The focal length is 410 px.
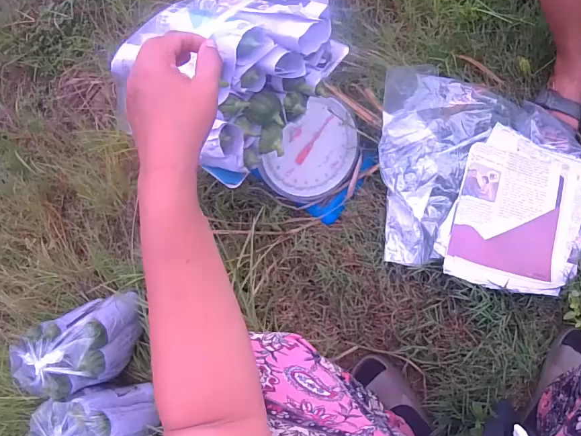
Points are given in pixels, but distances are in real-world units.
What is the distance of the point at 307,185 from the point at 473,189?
31.6 cm

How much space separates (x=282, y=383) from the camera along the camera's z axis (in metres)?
0.391

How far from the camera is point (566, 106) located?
682 mm

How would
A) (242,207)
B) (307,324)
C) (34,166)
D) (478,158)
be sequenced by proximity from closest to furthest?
(478,158) < (307,324) < (242,207) < (34,166)

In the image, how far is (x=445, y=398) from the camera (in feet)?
1.988

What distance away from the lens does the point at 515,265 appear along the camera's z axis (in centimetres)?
63.6

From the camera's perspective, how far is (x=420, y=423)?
592 mm

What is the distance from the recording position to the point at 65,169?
108.4 centimetres

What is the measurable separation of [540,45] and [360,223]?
1.890 feet

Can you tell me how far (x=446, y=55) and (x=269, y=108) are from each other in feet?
1.430

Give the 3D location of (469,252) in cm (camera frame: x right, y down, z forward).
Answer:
(30.7, 5.6, 66.3)

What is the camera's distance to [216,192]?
0.864 meters

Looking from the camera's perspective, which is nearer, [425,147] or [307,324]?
[425,147]

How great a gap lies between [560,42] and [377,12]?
43.8 cm

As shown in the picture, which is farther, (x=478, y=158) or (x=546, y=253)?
(x=478, y=158)

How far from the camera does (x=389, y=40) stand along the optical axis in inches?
33.20

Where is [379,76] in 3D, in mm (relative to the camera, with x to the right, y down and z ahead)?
(167, -288, 784)

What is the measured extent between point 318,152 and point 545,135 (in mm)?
459

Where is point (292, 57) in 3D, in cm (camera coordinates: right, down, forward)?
(-0.4, -22.0, 53.7)

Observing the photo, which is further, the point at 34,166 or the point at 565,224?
the point at 34,166

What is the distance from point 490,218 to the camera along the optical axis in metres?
0.684

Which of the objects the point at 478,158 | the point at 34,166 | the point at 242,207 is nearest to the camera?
the point at 478,158

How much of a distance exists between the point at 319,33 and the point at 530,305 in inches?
22.13
